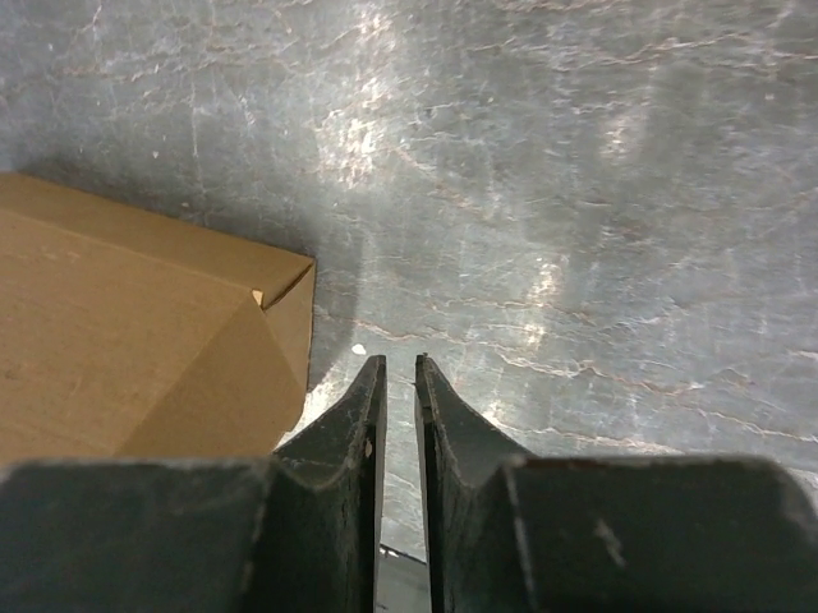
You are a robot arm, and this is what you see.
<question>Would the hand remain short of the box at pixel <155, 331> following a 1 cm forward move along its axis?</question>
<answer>yep</answer>
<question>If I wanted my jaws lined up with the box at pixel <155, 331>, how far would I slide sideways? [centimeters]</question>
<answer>Probably 8.5 cm to the left.</answer>
